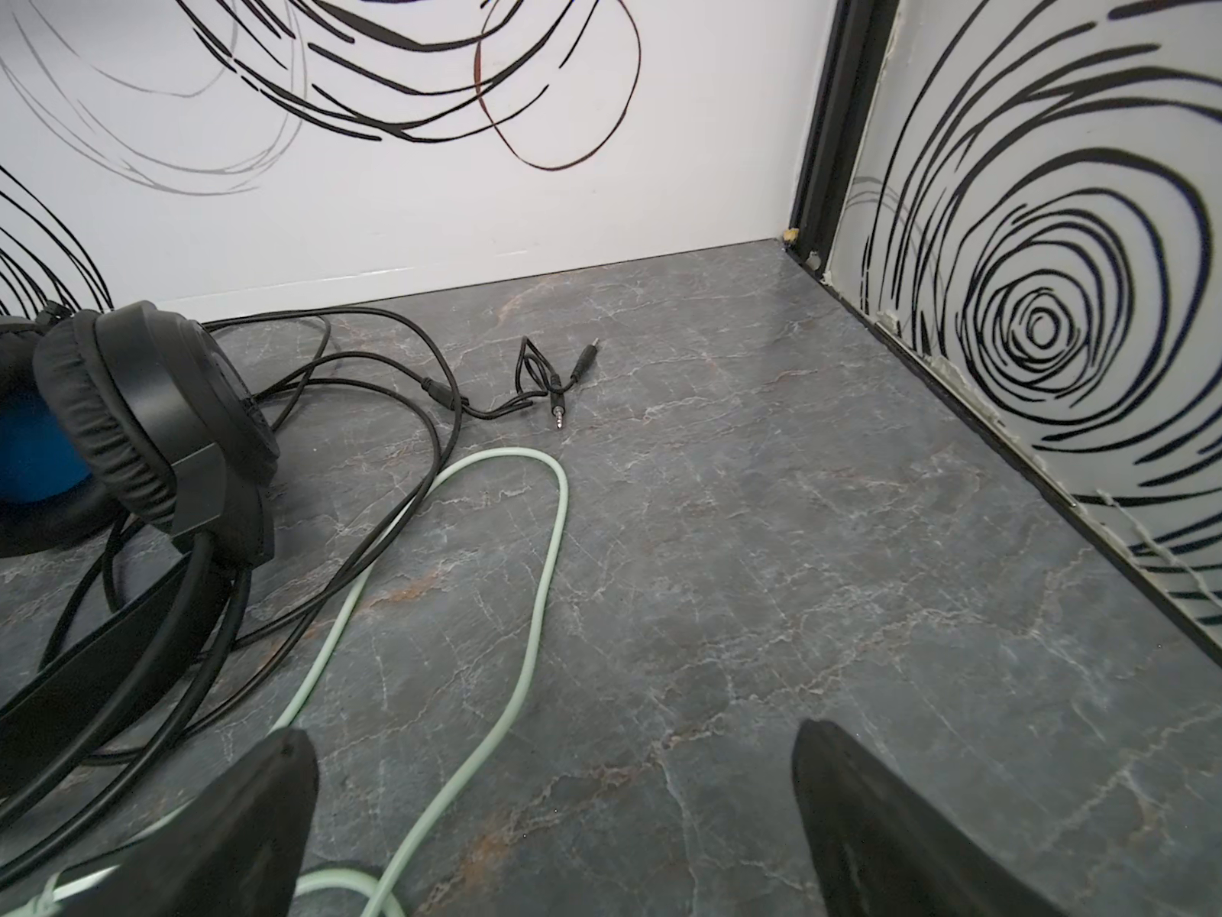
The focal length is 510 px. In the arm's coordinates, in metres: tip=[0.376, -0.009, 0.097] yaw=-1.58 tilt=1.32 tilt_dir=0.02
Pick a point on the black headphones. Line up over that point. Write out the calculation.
Black headphones: at (62, 422)
Where the gripper would land: (574, 875)
Offset right in the picture ~ -0.183 m
Offset up in the picture ~ 0.115 m
Picture right, in the arm's axes = (cos(yaw), sin(yaw)) = (cos(-1.58), sin(-1.58)) = (-0.009, -1.000)
Picture up, in the arm's axes = (-sin(yaw), cos(yaw)) = (1.000, -0.009)
Move = offset right * picture right + offset up * picture up = -0.183 * (-0.009, -1.000) + 0.115 * (1.000, -0.009) = (0.117, 0.182) m
New position = tip + move = (0.376, -0.009) + (0.117, 0.182) = (0.493, 0.173) m
Length of the move = sqrt(0.117**2 + 0.182**2) = 0.216 m
Already lined up (within 0.02 m)? 0.216 >= 0.02, so no
